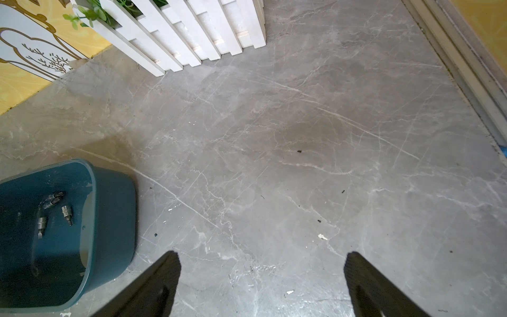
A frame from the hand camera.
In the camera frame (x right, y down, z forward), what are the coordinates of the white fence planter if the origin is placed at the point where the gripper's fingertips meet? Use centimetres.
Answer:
(-10.2, -21.4, 15.2)
